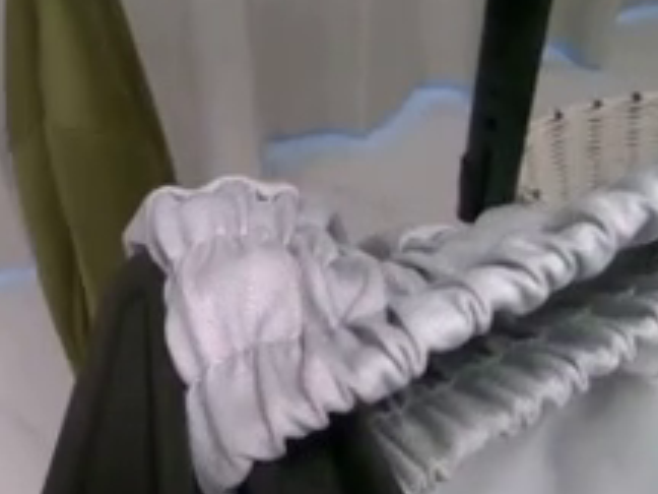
please estimate depth for the spot at (315, 13)
(in metres)
Answer:
~1.45 meters.
distance from camera to the spot at (367, 38)? (in metres)
Answer:
~1.51 meters.
What depth would a depth sensor at the camera report for the spot at (476, 126)? (in metres)
Answer:
~0.83 meters.
What's the z-distance of the spot at (647, 19) from the camera? (in metres)
Answer:
~1.85 meters.
Which of the spot at (458, 62) and the spot at (28, 361) is at the front, depth-wise?
Answer:
The spot at (28, 361).
Find the depth of the spot at (214, 96). (in metres)
Answer:
~1.38 meters.
